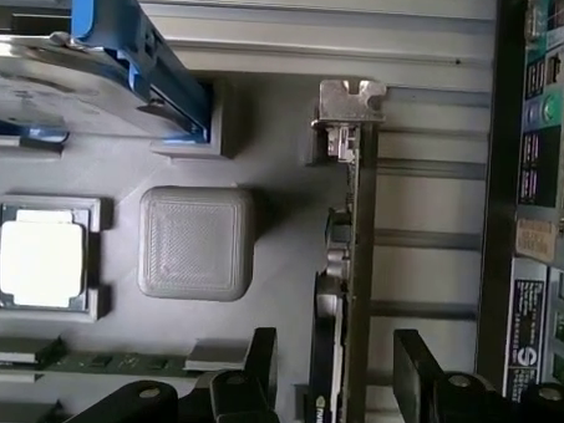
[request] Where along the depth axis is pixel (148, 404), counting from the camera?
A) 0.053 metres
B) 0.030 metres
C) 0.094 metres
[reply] C
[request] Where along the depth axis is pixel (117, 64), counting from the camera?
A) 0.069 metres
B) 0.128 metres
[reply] B
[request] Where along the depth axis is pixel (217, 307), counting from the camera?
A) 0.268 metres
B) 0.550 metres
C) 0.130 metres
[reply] A
